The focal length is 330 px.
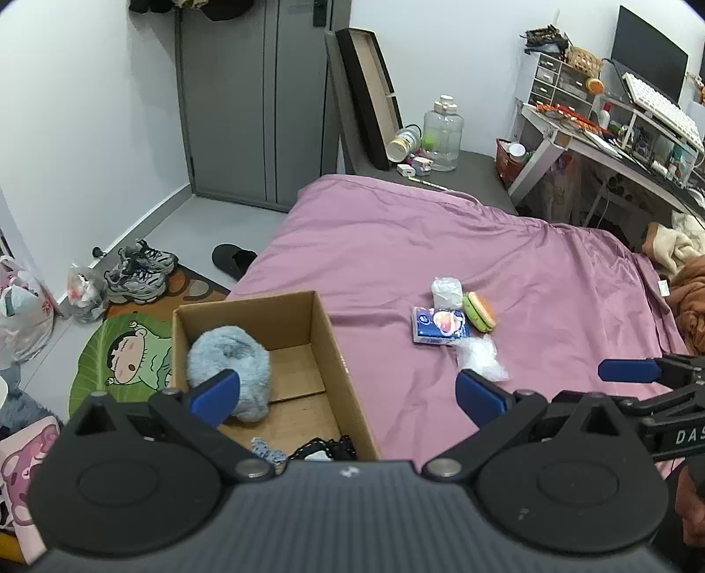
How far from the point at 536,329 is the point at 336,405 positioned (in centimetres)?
32.7

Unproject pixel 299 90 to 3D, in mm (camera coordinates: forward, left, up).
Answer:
(1085, 187, 785)

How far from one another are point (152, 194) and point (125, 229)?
0.22 meters

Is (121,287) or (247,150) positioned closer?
(121,287)

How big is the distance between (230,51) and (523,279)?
1.34 m

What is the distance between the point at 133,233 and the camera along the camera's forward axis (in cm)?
119.8

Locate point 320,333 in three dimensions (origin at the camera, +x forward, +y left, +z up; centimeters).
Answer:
(35.3, 3.0, -4.3)

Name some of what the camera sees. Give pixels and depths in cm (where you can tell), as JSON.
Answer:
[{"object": "burger plush", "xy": [480, 311], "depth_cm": 42.5}, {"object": "cartoon rug", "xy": [128, 357], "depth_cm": 85.5}, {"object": "clear plastic bag", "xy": [483, 359]}, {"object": "pink bed", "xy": [441, 229], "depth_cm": 59.3}, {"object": "cluttered desk", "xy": [617, 132]}, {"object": "brown blanket", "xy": [692, 304]}]

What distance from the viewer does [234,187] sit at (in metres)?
1.48

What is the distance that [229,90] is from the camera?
3.727ft

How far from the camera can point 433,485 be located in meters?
0.05

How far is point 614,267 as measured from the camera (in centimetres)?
57.4

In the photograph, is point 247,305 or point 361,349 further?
point 361,349

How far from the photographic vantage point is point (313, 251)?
1.738ft

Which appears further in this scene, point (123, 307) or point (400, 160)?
point (123, 307)

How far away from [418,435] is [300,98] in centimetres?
122.8

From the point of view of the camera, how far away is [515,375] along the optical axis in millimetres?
386

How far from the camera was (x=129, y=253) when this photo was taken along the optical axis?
100.9 centimetres
